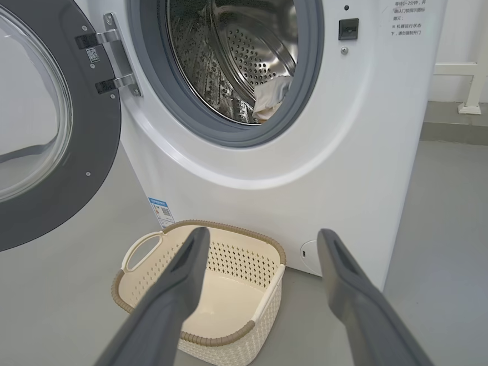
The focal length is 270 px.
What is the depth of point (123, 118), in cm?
53.8
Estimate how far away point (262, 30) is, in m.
0.62
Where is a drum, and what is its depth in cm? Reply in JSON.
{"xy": [255, 46], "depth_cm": 63.7}
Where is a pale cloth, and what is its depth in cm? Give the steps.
Pixel: (270, 96)
Endpoints: (256, 117), (278, 76)
Size in pixels = √((278 - 256)² + (117 - 76)²) = 47 px
Actual size ≈ 8.7 cm
Distance from the camera = focal length · actual size / size in pixels = 270 · 8.7 / 47 = 50.0 cm
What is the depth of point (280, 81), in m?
0.50
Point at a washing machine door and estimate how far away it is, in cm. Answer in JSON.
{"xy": [87, 175], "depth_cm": 46.8}
